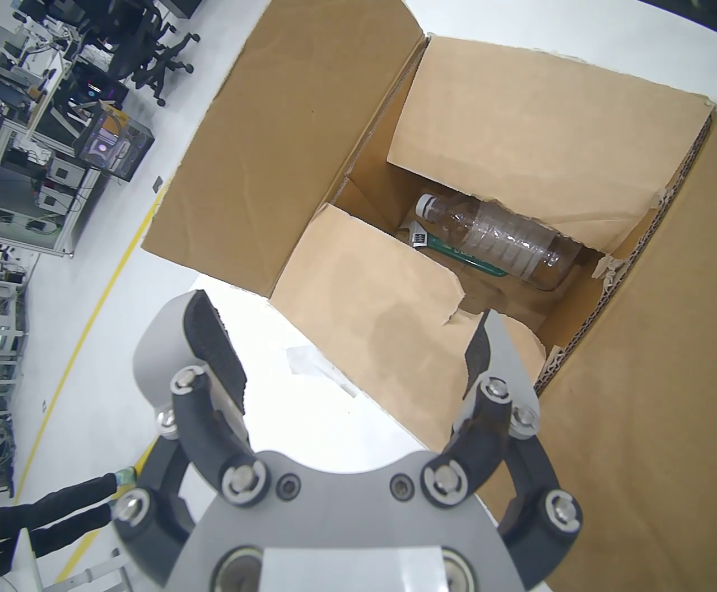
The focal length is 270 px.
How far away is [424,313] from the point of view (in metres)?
0.21

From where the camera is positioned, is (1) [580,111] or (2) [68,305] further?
(2) [68,305]

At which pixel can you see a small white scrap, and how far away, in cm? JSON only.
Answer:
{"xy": [305, 357], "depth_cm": 45.4}

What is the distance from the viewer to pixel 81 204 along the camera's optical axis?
2.46 metres

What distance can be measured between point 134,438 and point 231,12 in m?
3.35

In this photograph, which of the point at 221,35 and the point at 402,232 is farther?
the point at 221,35

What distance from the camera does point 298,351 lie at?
18.14 inches

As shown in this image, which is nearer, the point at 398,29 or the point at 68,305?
the point at 398,29

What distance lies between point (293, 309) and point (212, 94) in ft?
7.92

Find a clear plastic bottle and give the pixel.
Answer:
(504, 241)

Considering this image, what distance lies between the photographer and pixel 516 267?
0.28m

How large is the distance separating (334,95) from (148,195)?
2537mm

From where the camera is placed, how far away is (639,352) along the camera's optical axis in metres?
0.14

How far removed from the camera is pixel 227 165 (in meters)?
0.23

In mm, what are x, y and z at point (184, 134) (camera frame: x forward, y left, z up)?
(1975, 1274, 1262)

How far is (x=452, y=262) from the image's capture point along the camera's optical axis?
35.8 cm

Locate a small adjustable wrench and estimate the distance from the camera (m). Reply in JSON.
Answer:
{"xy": [417, 231], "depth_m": 0.376}

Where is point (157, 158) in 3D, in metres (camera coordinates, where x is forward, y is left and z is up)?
(2.112, 1.587, 1.154)

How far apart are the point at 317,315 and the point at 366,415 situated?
0.675 feet

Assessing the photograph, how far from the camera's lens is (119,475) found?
163.4cm
